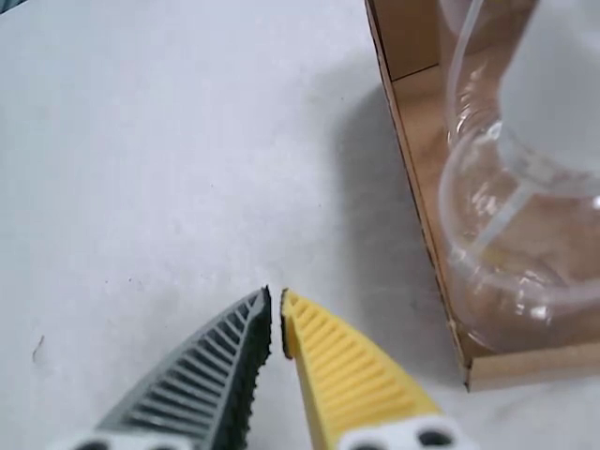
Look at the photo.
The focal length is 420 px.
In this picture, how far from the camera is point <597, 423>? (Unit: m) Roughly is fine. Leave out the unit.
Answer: 0.14
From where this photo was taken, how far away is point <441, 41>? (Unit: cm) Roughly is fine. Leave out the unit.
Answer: 20
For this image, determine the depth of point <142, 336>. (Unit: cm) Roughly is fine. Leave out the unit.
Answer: 20
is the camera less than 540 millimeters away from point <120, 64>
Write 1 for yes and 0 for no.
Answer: 1
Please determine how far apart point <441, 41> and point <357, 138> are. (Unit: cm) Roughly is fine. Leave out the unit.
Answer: 6
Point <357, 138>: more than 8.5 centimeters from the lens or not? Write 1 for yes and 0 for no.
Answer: 1
